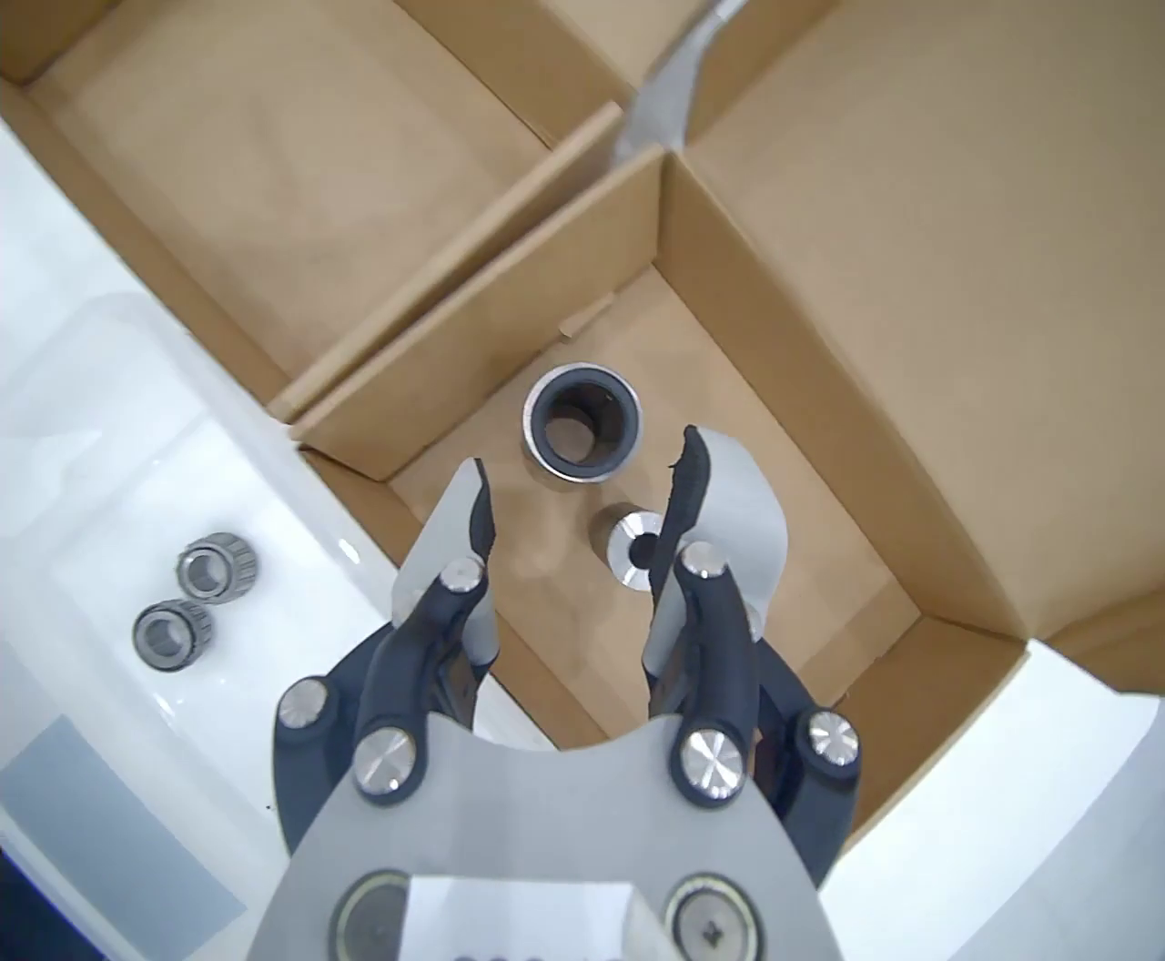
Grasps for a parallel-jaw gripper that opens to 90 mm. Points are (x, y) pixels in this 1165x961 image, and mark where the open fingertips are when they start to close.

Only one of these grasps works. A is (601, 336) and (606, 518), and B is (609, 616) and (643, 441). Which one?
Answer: A

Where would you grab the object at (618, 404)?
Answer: [[532, 363], [617, 490]]

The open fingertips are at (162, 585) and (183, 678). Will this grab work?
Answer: Yes

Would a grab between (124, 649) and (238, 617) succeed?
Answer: Yes

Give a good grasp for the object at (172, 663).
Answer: [[153, 582], [205, 678]]

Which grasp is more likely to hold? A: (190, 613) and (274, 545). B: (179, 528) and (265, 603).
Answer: B

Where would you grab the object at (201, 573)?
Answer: [[202, 517], [241, 618]]

